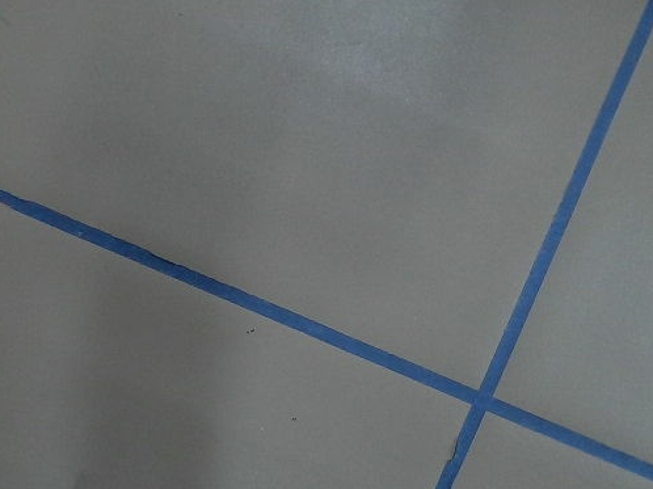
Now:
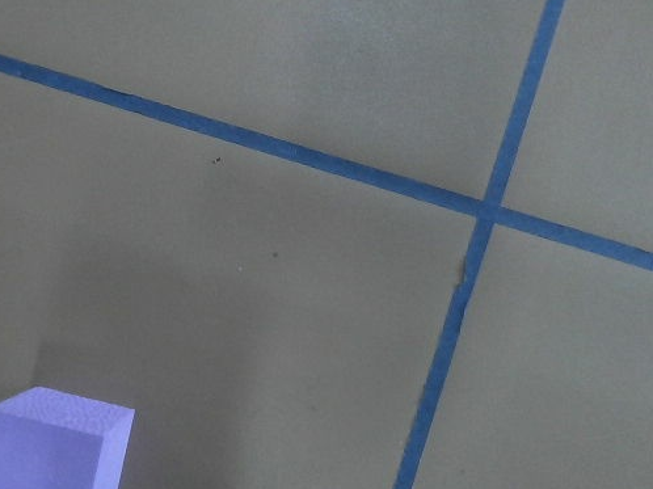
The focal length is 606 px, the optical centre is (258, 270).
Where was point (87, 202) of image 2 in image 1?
[130, 356]
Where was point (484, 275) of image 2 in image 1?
[472, 454]
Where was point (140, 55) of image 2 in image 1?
[191, 230]
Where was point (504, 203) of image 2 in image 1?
[497, 394]
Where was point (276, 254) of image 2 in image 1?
[294, 419]
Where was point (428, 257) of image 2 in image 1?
[425, 434]
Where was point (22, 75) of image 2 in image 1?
[82, 235]
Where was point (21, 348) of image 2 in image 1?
[60, 479]
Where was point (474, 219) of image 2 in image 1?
[468, 406]
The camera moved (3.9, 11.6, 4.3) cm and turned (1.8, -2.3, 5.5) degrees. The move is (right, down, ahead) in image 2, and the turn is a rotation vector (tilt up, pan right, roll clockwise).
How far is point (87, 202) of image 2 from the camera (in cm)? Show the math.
In image 1: (130, 356)
Lens distortion: small
Without the rotation = (130, 356) rotated by (-1.8, 2.3, -5.5) degrees = (164, 385)
Disparity in y = 385 - 202 = 183 px
Pixels from centre = 385 - 270 = 115 px
Depth = (focal length × move down - pixels from centre × move ahead) / disparity = (606 × 11.6 - 115 × 4.3) / 183 = (7029.6 - 494.5) / 183 = 6535.1 / 183 = 35.7 cm
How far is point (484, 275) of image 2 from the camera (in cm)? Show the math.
In image 1: (472, 454)
Lens distortion: small
Without the rotation = (472, 454) rotated by (-1.8, 2.3, -5.5) degrees = (520, 455)
Disparity in y = 455 - 275 = 180 px
Pixels from centre = 455 - 270 = 185 px
Depth = (focal length × move down - pixels from centre × move ahead) / disparity = (606 × 11.6 - 185 × 4.3) / 180 = (7029.6 - 795.5) / 180 = 6234.1 / 180 = 34.6 cm
